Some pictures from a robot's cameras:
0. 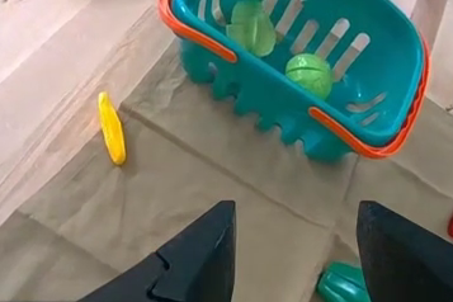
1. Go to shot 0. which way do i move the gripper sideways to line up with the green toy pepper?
right
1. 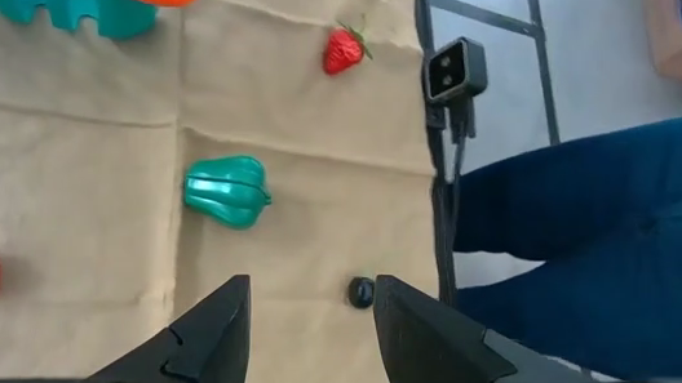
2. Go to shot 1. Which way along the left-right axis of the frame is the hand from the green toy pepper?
right
